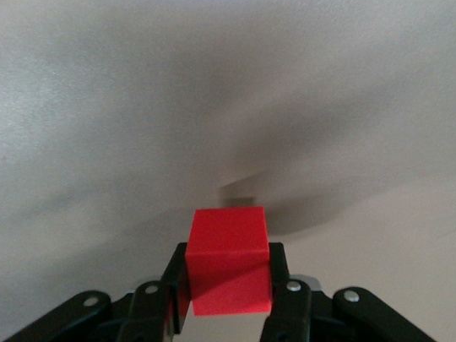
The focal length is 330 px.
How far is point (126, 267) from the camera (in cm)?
19.8
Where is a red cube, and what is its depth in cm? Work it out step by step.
Position in the image: (228, 242)
Opposite edges: (224, 208), (231, 313)
Span in the image = sqrt((231 - 224)^2 + (313 - 208)^2) = 105 px
Physical span: about 4.7 cm
Distance from the camera = focal length * physical span / span in the image = 330 * 4.7 / 105 = 14.8 cm
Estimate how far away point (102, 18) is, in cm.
14.3
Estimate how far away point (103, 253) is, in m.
0.194
